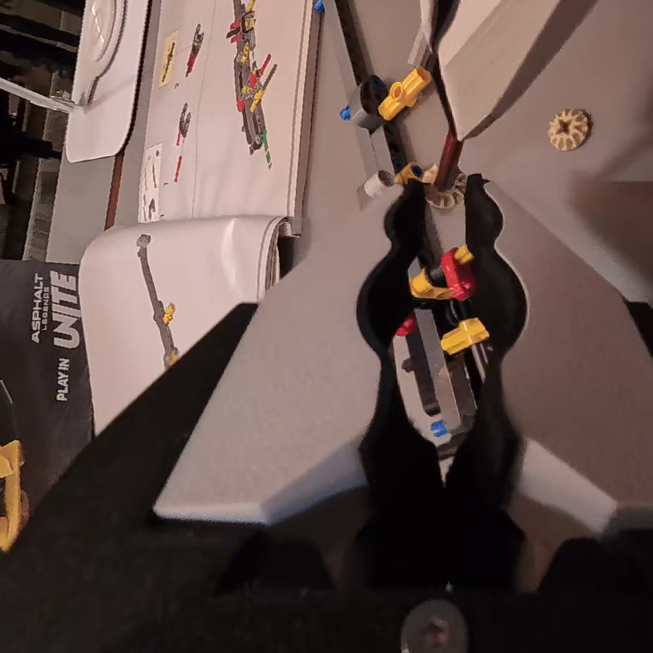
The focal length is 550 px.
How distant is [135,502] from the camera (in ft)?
0.245

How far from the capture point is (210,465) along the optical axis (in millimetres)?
77

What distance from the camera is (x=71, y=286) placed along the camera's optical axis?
46.4 centimetres

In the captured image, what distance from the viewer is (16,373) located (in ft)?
1.442

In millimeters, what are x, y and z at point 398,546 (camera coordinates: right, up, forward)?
(27, -71, 194)

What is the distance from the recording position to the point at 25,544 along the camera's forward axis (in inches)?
2.87

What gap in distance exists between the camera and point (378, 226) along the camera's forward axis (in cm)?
11.4

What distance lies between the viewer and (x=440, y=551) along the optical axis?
0.185 m

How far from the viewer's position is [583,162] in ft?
0.479

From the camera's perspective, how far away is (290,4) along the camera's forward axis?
0.880ft
